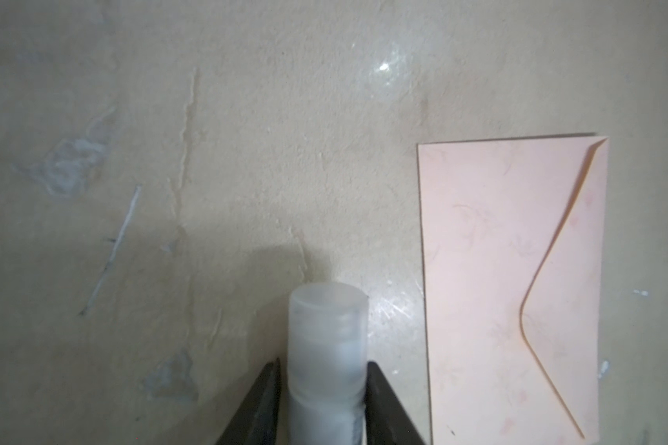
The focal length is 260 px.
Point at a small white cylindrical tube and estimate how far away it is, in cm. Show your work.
Pixel: (318, 424)
Edges: (287, 375), (365, 377)
Apparent size = √((365 − 287)² + (377 − 375)²) = 78 px
True size ≈ 2.5 cm
Depth = focal length × true size ÷ apparent size = 260 × 2.5 ÷ 78 = 8.3 cm
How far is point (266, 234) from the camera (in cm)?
9.4
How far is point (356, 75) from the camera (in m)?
0.101
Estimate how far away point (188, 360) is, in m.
0.089
